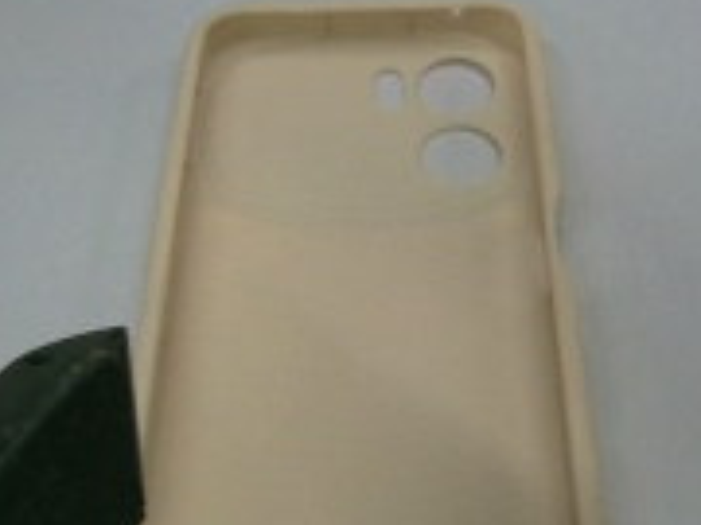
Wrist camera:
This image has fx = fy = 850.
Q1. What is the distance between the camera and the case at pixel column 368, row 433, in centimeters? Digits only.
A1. 15.4

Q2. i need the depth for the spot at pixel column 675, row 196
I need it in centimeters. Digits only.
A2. 18.1

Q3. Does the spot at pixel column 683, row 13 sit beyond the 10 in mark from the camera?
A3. nope

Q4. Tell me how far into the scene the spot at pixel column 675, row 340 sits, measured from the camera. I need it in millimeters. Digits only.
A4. 161

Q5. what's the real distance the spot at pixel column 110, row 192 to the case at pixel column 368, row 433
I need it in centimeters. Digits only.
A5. 8.0

